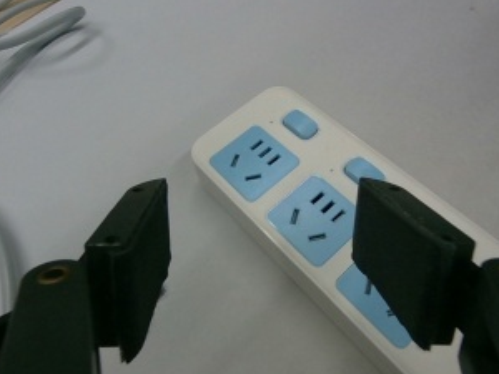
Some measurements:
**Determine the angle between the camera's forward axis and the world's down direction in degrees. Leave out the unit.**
29

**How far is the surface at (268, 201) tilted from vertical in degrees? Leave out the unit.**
89

